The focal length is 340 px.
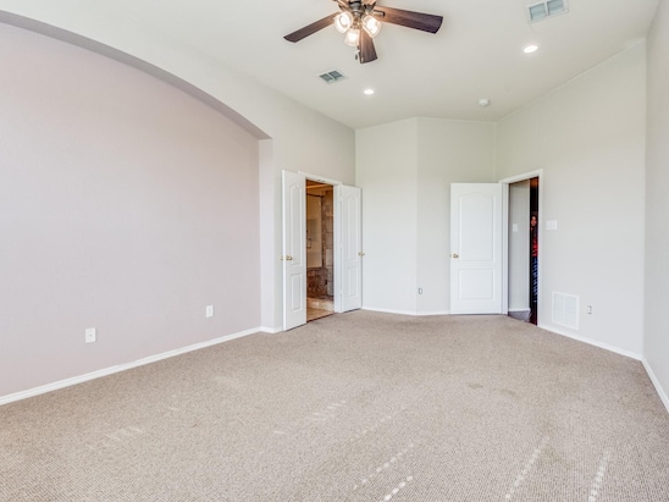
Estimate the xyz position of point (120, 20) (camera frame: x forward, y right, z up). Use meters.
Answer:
(2.96, -1.77, 1.92)

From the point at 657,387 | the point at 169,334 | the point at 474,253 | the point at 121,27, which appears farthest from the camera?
the point at 474,253

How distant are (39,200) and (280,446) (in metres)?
2.57

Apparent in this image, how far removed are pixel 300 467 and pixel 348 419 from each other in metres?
0.53

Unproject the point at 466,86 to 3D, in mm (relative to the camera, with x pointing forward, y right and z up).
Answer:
(4082, 1629, 2016)

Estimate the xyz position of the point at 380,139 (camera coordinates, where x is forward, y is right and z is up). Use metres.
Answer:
(5.61, 0.77, 1.83)

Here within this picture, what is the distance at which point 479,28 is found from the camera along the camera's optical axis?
9.63 ft

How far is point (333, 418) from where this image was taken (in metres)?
2.29

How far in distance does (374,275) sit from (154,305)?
3.27 m

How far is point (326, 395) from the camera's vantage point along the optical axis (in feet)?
8.67

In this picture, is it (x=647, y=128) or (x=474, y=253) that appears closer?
(x=647, y=128)

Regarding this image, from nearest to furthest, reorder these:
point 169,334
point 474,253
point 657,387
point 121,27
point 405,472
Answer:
point 405,472 < point 657,387 < point 121,27 < point 169,334 < point 474,253

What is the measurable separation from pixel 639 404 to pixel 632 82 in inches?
116

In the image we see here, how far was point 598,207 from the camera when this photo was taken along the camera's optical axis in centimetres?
350

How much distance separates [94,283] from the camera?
306 centimetres

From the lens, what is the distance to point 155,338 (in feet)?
11.5

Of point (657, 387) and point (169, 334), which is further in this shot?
point (169, 334)

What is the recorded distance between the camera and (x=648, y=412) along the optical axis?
7.23 feet

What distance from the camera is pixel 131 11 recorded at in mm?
2897

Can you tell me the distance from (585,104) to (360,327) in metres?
3.75

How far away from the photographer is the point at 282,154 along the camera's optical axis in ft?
14.7

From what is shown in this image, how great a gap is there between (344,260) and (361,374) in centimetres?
259

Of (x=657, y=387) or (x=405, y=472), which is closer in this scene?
(x=405, y=472)
